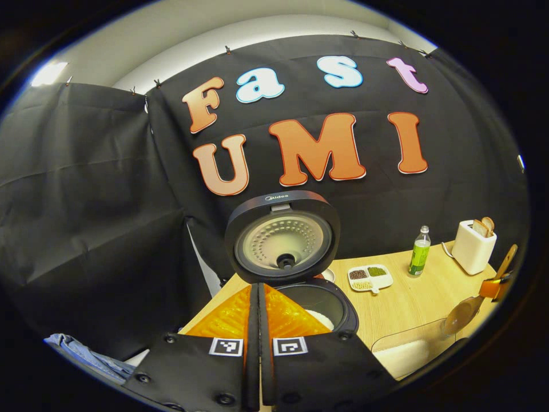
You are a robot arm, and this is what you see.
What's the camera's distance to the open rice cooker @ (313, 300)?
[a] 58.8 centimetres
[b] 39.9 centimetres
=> b
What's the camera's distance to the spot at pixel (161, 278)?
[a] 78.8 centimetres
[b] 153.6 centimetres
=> a
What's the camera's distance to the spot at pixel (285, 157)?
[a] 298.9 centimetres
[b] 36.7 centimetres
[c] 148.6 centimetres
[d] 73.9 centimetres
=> d
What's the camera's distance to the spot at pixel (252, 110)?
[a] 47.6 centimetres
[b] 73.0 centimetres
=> b
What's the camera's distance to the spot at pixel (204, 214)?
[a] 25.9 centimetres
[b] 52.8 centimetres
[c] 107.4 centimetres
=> c
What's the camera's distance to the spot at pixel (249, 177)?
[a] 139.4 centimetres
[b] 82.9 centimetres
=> b
